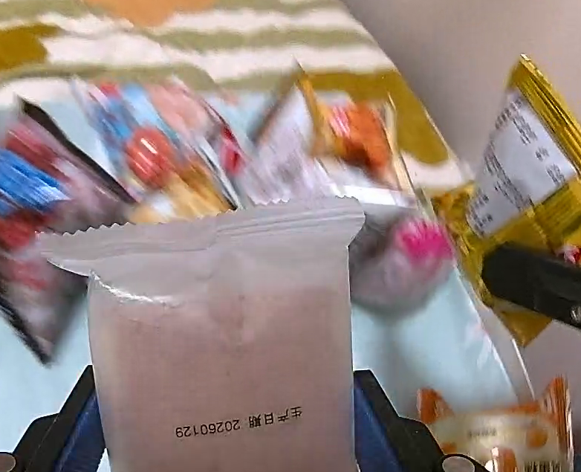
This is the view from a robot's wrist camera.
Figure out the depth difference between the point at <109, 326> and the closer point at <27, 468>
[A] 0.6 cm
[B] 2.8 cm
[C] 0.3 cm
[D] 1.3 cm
[B] 2.8 cm
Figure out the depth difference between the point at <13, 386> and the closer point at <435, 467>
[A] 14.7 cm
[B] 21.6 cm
[A] 14.7 cm
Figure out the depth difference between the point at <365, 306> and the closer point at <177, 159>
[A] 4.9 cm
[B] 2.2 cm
[A] 4.9 cm
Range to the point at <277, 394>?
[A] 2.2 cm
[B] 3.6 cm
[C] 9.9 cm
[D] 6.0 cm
[C] 9.9 cm
